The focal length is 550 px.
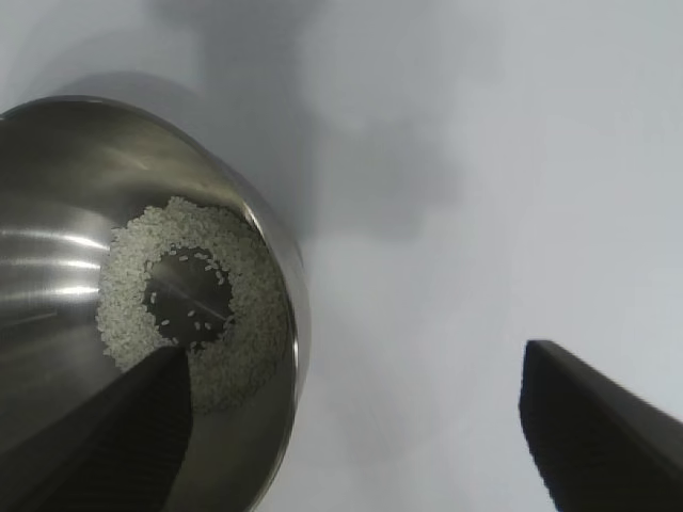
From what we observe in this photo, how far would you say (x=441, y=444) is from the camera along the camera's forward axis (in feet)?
0.98

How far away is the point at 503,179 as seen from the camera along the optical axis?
0.954 ft

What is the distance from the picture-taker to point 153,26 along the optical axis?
0.34 metres

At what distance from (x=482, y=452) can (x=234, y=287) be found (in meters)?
0.16

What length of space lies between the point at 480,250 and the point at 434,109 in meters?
0.08

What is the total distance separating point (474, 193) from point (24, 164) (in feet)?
0.75

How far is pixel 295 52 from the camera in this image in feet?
1.04

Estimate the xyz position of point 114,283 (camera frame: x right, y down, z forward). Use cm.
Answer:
(-13.7, 2.3, 32.7)

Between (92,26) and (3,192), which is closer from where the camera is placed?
(3,192)

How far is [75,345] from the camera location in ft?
1.05

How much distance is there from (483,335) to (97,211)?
0.740 feet

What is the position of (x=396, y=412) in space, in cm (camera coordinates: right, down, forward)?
(2.9, 9.4, 30.5)

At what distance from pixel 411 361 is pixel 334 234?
0.272 ft

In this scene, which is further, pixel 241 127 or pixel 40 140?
pixel 241 127

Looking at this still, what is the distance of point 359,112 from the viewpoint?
0.31m

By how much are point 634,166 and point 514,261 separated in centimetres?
7.4

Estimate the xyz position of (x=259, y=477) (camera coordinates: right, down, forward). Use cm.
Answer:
(-3.4, 9.3, 22.0)

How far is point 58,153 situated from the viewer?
273mm

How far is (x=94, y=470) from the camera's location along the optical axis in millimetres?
80

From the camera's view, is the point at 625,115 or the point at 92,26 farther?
the point at 92,26

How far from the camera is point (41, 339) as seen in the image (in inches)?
12.23
